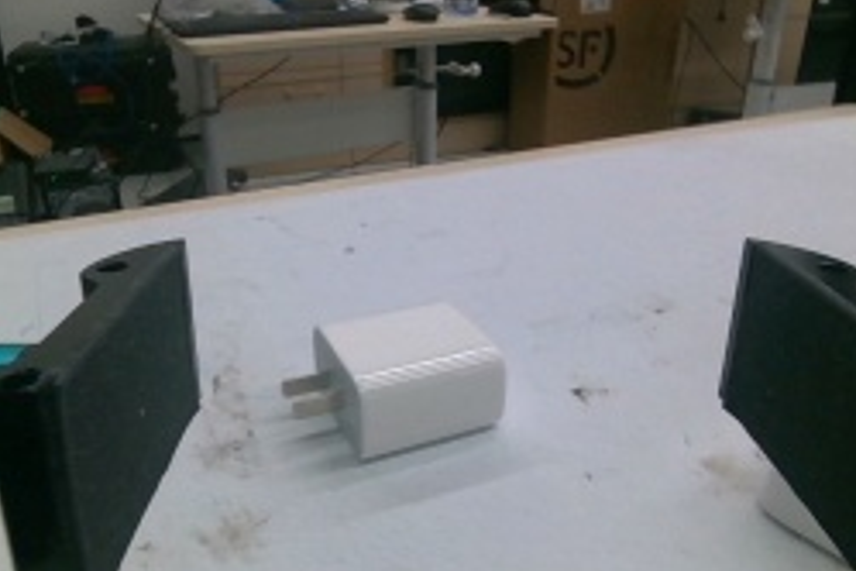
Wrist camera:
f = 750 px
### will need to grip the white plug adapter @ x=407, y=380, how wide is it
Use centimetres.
About 4.3 centimetres

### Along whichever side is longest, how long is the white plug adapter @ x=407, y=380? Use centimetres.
About 6.8 centimetres

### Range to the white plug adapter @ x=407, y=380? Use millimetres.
About 221 millimetres

